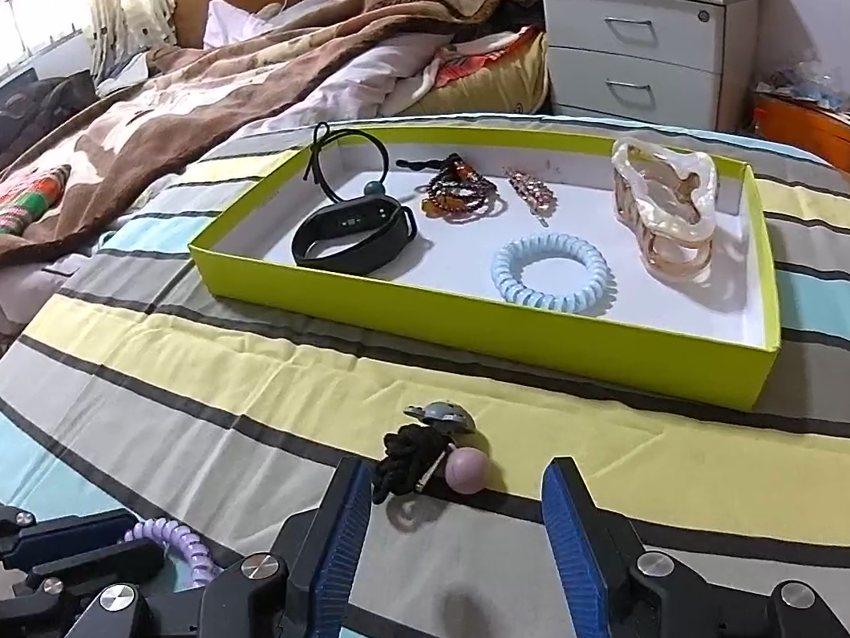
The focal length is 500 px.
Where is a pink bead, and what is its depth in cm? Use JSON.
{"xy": [467, 466], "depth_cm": 15.3}
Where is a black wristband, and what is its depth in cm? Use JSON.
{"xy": [360, 256], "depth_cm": 23.5}
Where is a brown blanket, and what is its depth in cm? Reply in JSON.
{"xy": [142, 132], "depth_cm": 70.8}
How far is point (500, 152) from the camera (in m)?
0.290
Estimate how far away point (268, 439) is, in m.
0.185
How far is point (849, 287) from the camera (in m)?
0.195
